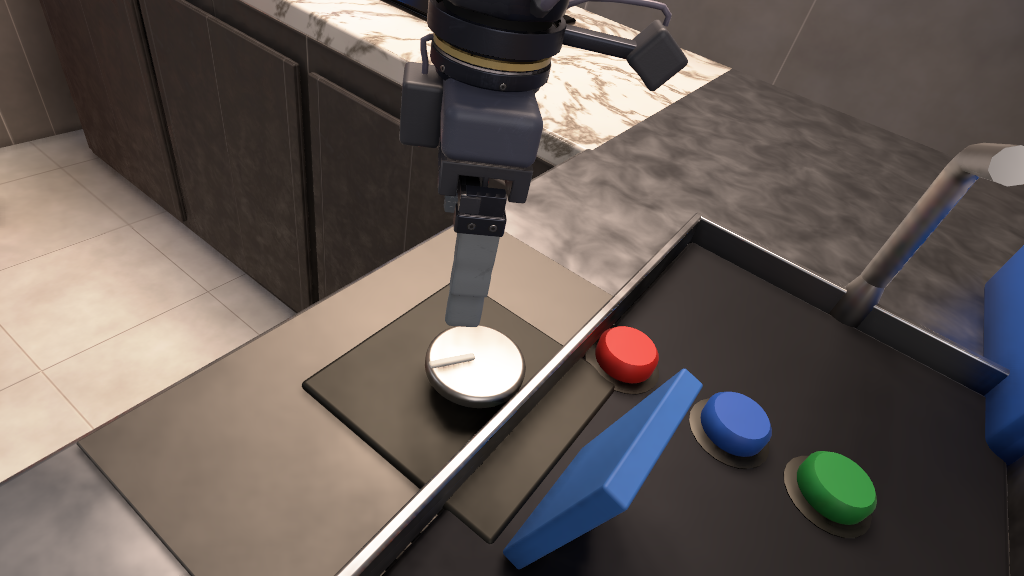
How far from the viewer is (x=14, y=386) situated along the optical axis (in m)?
1.303

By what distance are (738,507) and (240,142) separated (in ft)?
4.374

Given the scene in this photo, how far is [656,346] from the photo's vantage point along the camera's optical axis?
509 millimetres

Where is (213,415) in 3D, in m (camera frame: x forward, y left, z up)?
(0.380, 0.203, -0.087)

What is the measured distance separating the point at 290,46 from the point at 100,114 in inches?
42.55

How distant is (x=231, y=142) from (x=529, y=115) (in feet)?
4.329

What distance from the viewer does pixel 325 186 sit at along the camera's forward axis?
1.206m

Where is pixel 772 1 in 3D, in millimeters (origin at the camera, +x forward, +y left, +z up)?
(1411, -658, 724)

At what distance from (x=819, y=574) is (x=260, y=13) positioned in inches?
49.39

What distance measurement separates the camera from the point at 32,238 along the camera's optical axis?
1.656m

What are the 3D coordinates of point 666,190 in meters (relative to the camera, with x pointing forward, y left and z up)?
(0.756, -0.209, 0.132)

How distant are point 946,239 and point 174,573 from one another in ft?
3.223

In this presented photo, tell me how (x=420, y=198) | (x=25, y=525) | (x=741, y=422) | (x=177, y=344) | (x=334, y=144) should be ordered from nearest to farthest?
(x=25, y=525), (x=741, y=422), (x=420, y=198), (x=334, y=144), (x=177, y=344)

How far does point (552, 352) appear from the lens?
1.562 ft

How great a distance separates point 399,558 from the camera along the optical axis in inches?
13.07

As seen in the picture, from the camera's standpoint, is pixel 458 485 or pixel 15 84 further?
pixel 15 84

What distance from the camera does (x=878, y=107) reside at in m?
1.381

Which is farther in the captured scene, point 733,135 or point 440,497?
point 733,135

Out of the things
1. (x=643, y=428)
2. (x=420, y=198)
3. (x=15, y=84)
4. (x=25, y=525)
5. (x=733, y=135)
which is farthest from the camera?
(x=15, y=84)

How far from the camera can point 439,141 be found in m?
0.306

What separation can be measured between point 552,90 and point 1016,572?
2.690 feet

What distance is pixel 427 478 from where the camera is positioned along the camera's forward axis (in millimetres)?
369

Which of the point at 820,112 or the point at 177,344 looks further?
the point at 177,344
